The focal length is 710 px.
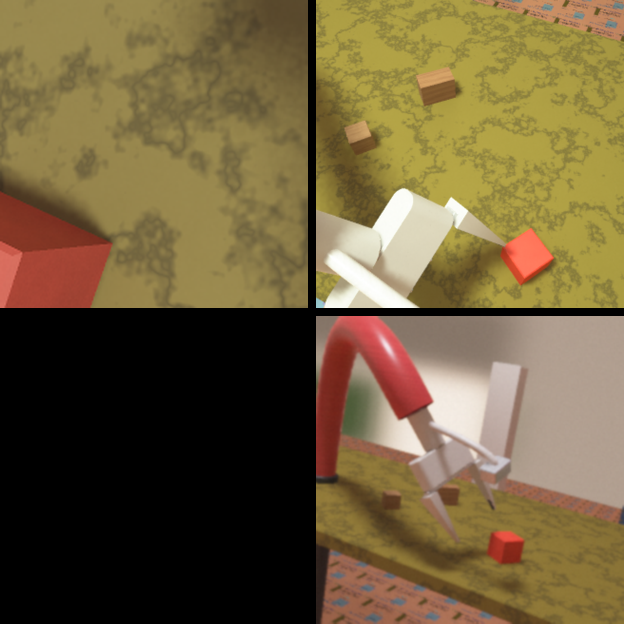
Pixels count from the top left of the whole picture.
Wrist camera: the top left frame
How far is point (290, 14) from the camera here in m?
0.190

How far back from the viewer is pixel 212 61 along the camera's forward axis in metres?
0.198

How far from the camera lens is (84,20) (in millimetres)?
215

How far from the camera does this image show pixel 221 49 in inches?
7.77

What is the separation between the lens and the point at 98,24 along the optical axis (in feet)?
0.700

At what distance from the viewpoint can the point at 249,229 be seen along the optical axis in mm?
190
